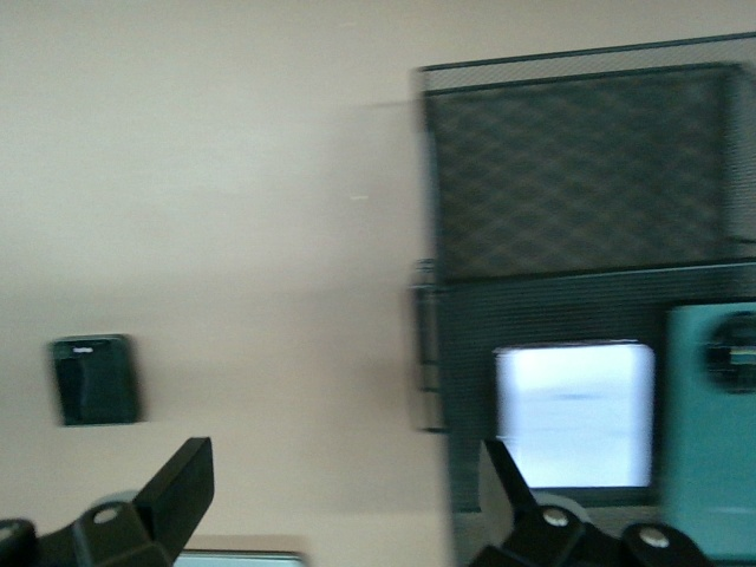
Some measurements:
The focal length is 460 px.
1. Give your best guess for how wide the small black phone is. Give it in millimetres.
74
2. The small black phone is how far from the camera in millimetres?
412
